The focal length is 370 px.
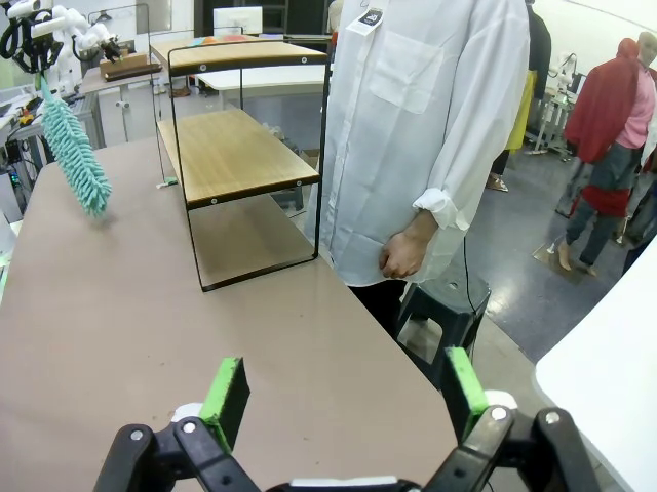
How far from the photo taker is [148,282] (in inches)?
22.40

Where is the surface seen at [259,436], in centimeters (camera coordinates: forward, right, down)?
(38.6, -7.9, 20.8)

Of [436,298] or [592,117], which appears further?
[592,117]

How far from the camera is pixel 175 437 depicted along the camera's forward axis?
89 millimetres

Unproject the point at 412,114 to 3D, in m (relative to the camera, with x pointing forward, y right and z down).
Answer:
(0.639, 0.155, -0.260)

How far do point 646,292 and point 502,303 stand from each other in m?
1.193

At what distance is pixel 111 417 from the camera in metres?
0.372

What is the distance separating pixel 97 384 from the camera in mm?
404

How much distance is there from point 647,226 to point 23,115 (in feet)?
15.636

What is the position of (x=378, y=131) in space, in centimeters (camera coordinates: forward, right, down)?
(68.7, 9.7, -23.9)

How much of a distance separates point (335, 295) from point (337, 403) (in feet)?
0.637

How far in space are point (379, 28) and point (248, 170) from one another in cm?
37.4

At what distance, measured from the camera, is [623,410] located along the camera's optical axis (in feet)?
1.337

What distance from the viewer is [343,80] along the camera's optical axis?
70.5 cm

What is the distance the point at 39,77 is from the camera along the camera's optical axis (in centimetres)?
58.3

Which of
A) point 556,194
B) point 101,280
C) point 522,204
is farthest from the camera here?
point 556,194

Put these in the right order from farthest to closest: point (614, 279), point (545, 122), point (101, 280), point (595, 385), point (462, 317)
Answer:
1. point (545, 122)
2. point (614, 279)
3. point (462, 317)
4. point (101, 280)
5. point (595, 385)

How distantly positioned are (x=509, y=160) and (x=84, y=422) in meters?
4.069

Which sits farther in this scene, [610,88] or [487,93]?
[610,88]

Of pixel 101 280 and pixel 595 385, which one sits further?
pixel 101 280

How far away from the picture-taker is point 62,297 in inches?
20.24

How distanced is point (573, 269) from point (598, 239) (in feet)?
0.908

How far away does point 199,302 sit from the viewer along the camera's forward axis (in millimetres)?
545
